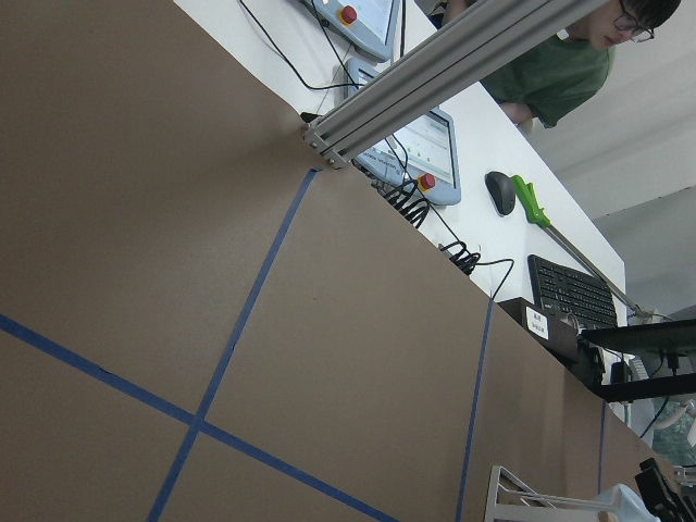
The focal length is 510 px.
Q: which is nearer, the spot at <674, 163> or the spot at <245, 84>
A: Pretty sure it's the spot at <245, 84>.
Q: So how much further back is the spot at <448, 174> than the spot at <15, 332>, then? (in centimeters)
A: Around 63.4 cm deeper.
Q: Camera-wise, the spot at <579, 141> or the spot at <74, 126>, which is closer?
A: That's the spot at <74, 126>.
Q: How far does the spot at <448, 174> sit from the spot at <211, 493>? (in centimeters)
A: ~76.1 cm
